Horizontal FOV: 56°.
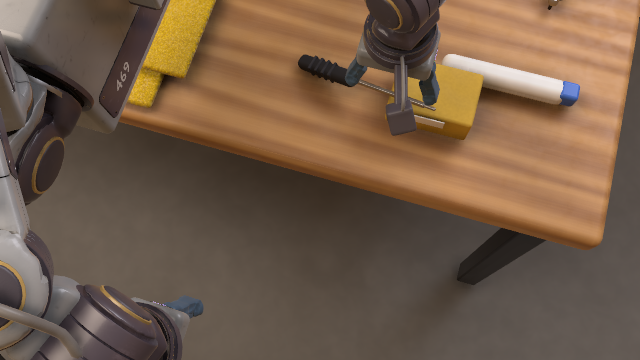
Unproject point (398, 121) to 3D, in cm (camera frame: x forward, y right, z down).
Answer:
(53.2, 7.0, -5.2)

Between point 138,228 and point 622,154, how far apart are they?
53.83 inches

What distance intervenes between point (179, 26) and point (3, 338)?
2.474 feet

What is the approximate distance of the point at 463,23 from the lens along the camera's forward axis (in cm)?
99.9

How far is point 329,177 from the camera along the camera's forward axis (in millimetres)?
955

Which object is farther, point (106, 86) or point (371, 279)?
point (371, 279)

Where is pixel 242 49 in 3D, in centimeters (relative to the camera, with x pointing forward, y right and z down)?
(100.0, -13.0, -21.9)

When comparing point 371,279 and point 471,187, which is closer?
point 471,187

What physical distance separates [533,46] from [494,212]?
0.963 ft

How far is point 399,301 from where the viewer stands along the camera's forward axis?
1.57 meters

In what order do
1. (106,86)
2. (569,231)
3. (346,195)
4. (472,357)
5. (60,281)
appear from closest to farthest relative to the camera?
(60,281), (106,86), (569,231), (472,357), (346,195)

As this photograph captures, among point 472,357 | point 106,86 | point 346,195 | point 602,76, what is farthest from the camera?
point 346,195

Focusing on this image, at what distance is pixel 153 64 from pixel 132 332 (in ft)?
2.28

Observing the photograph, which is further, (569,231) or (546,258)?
(546,258)

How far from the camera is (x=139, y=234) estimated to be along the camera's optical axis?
65.07 inches

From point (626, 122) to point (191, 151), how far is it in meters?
1.25

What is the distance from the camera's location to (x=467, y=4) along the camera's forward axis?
1.01 metres

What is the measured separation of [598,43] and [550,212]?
1.002ft

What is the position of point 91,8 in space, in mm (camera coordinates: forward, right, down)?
(584, -224, -168)

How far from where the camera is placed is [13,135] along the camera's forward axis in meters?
0.51

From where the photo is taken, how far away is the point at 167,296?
1599mm

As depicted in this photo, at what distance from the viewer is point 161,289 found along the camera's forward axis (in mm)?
1605

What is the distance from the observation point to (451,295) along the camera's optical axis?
5.161ft
